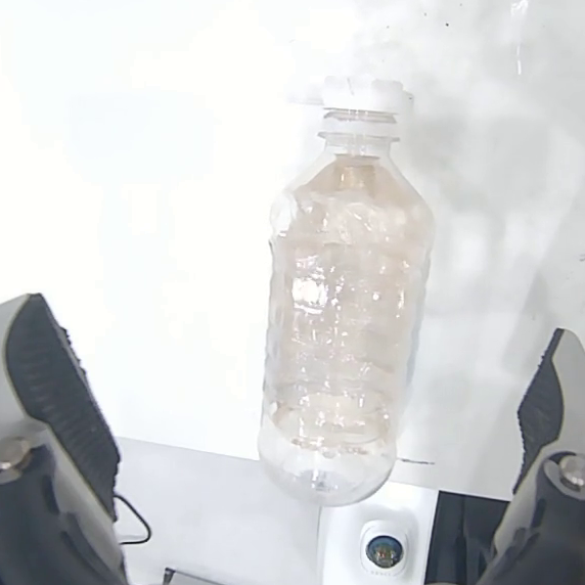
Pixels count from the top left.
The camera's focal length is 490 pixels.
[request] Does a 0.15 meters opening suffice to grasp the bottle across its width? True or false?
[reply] True
